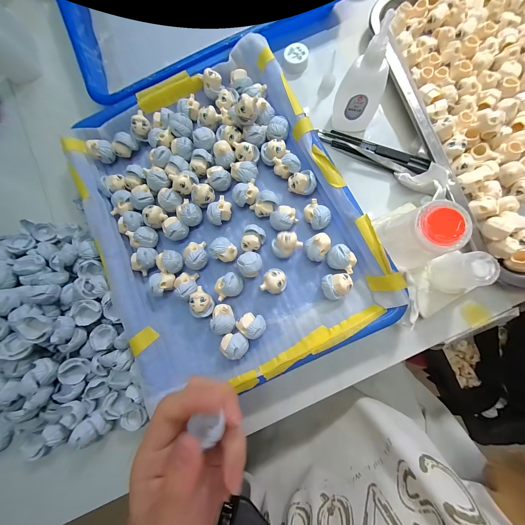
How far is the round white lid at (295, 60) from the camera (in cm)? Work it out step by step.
Edge pixels: (296, 42), (296, 74)
Actual span: about 3.8 cm
Span in the image = 74 - 42 = 32 px
Focal length: about 220 px
Distance from the camera = focal length * actual span / span in the image = 220 * 3.8 / 32 = 26.1 cm
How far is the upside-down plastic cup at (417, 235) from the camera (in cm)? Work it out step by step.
Edge pixels: (385, 249), (468, 213)
Actual span: about 7.8 cm
Span in the image = sqrt((468 - 385)^2 + (249 - 213)^2) = 90 px
Distance from the camera = focal length * actual span / span in the image = 220 * 7.8 / 90 = 19.1 cm
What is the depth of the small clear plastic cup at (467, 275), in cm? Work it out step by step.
Edge pixels: (426, 275), (500, 269)
Actual span: about 6.6 cm
Span in the image = sqrt((500 - 426)^2 + (275 - 269)^2) = 74 px
Distance from the camera = focal length * actual span / span in the image = 220 * 6.6 / 74 = 19.6 cm
